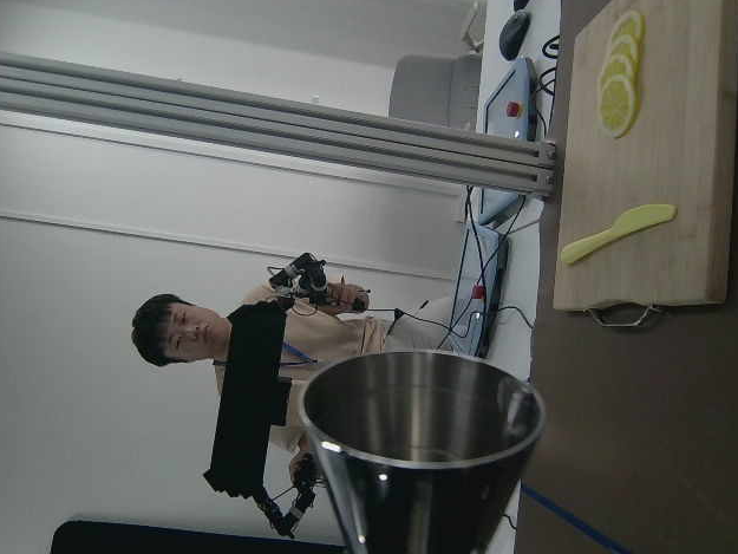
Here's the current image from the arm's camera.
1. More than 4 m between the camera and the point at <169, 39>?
No
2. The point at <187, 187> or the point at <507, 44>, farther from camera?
Farther: the point at <187, 187>
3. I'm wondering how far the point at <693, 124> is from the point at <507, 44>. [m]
The distance is about 0.89 m.
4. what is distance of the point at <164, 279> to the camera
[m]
About 2.51 m.
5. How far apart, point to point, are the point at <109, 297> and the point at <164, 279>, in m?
About 0.25 m apart.
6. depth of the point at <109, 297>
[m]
Estimated at 2.46 m.
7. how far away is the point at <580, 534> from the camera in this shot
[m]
I'd estimate 0.53 m.
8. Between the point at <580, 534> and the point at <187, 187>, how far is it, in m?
Around 2.41 m, point to point.
